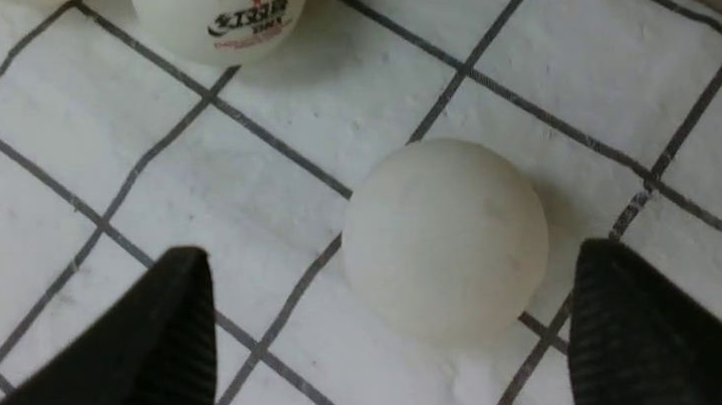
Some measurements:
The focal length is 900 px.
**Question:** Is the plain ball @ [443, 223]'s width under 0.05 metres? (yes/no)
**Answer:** Yes

